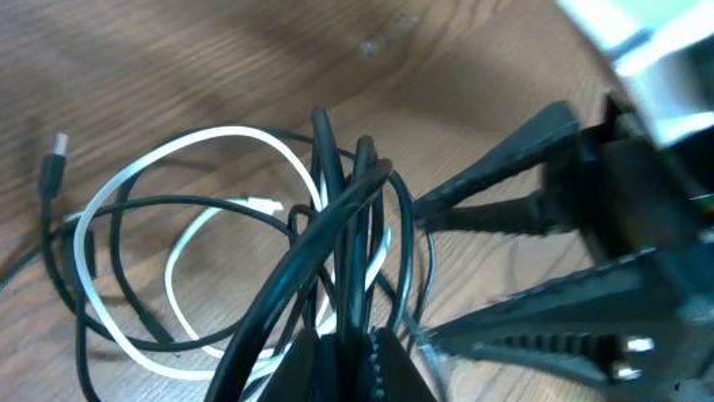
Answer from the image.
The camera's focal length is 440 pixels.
**Question:** Quick one: depth of pixel column 22, row 126 in centimeters?
**Answer:** 25.5 cm

**Question:** How far into the scene is pixel column 91, row 101, counting from the camera in centimeters?
**Answer:** 27.6 cm

**Question:** Compare pixel column 106, row 148 with pixel column 253, row 50: which one is closer to the camera?
**Answer:** pixel column 106, row 148

**Question:** How far is pixel column 280, row 128 from where the picture was taken in centimeters?
**Answer:** 33.3 cm

**Question:** How far is pixel column 383, row 3 from me, looking through this camera in centimeters?
**Answer:** 41.3 cm

